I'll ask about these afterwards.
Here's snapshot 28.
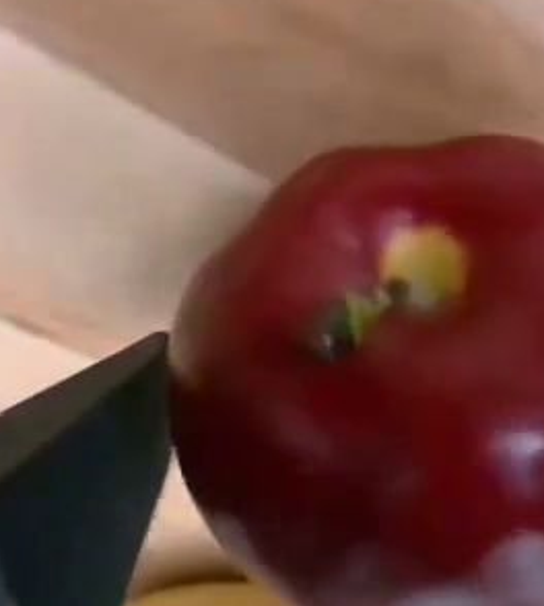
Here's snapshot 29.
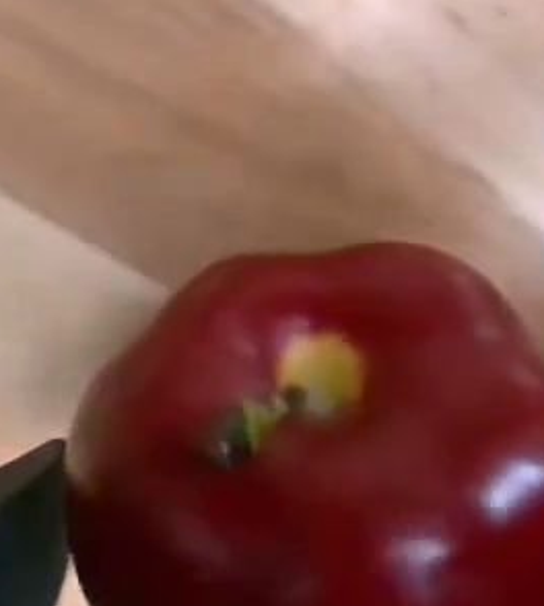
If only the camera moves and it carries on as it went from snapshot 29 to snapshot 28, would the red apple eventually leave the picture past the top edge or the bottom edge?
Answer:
the top edge
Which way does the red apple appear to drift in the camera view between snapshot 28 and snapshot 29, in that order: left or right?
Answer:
left
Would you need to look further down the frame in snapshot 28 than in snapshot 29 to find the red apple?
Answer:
no
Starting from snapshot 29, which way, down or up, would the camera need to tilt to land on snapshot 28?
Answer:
down
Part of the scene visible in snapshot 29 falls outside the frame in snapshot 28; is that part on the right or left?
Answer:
right
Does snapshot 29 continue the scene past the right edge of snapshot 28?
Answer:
yes
